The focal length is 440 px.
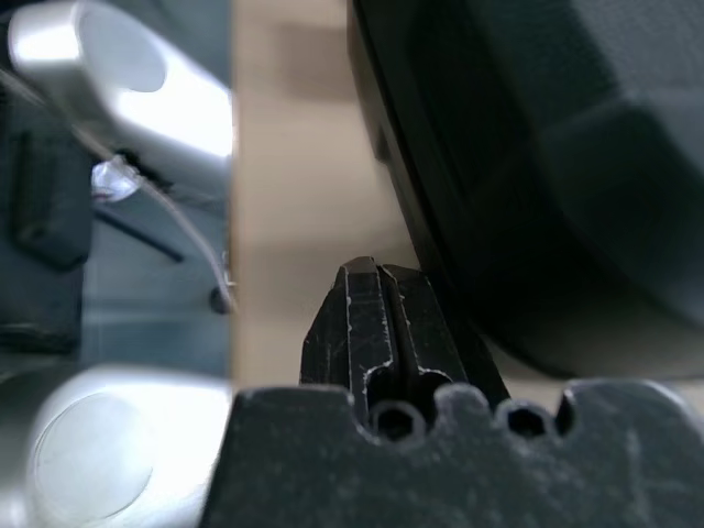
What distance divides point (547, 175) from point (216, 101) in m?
0.339

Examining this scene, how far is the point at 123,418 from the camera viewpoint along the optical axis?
0.804 feet

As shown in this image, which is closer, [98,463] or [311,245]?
[311,245]

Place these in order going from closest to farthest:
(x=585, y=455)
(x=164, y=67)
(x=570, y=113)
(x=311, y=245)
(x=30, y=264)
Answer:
1. (x=585, y=455)
2. (x=570, y=113)
3. (x=311, y=245)
4. (x=30, y=264)
5. (x=164, y=67)

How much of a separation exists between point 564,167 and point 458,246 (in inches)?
0.91

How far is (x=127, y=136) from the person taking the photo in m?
0.298

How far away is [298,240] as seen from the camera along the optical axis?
106 millimetres

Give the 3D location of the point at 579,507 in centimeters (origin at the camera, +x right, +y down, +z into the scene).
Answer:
(2.1, 2.3, 3.9)

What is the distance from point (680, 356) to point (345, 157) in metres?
0.086

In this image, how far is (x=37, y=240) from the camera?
186 mm

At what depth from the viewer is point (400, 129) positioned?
0.103 m

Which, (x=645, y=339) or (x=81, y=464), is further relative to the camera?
(x=81, y=464)

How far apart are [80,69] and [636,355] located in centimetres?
32.1

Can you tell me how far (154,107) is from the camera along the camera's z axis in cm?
30.4

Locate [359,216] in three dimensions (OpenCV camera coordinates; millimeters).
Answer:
(2, -11, 110)

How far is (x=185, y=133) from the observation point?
0.328 m

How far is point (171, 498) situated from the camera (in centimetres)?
24.3

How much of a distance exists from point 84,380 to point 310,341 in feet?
0.754

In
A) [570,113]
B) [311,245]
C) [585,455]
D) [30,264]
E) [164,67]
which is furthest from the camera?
[164,67]

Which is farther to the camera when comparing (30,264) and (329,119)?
(30,264)

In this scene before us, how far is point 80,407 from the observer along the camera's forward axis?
0.760ft

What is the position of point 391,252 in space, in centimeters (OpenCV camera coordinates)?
(1.0, -0.2, 10.8)

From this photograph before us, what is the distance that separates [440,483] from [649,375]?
6.8 centimetres
